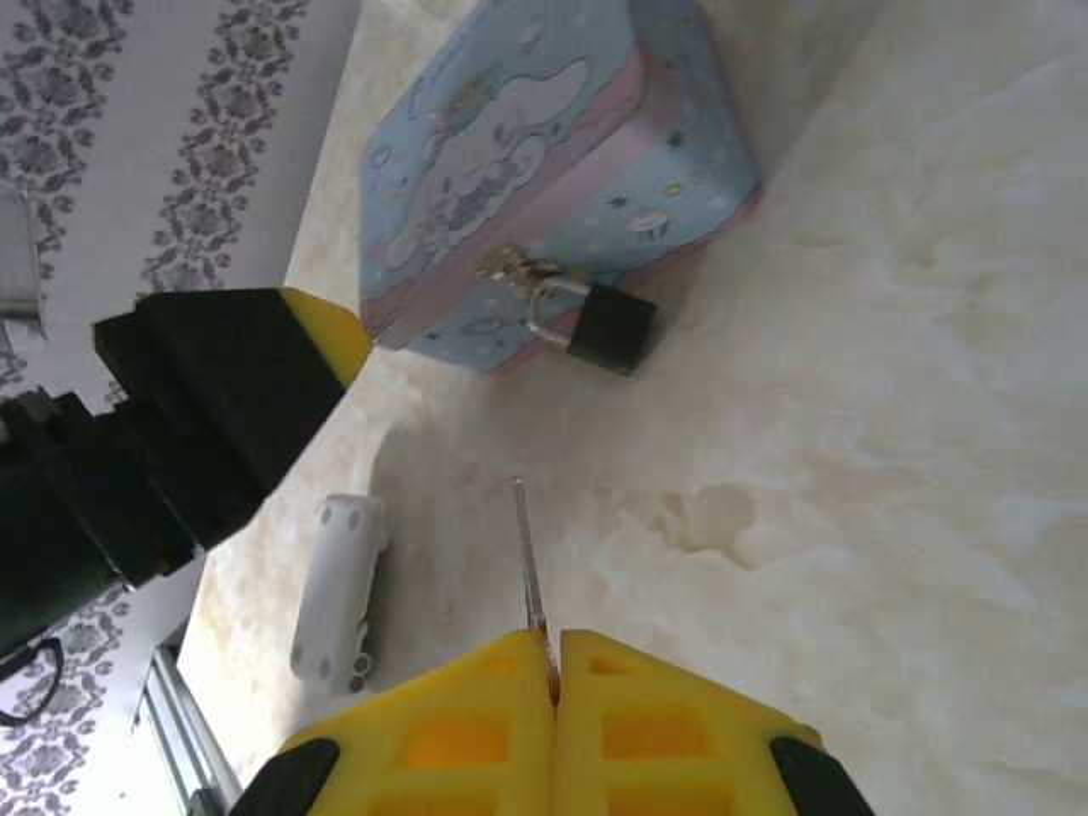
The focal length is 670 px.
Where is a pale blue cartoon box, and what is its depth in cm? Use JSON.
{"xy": [568, 131], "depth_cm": 22.6}
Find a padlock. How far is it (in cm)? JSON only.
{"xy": [614, 323], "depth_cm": 26.8}
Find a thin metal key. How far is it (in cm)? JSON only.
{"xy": [553, 670], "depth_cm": 7.8}
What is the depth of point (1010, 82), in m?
0.196
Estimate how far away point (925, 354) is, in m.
0.197
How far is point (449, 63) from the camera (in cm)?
30.0
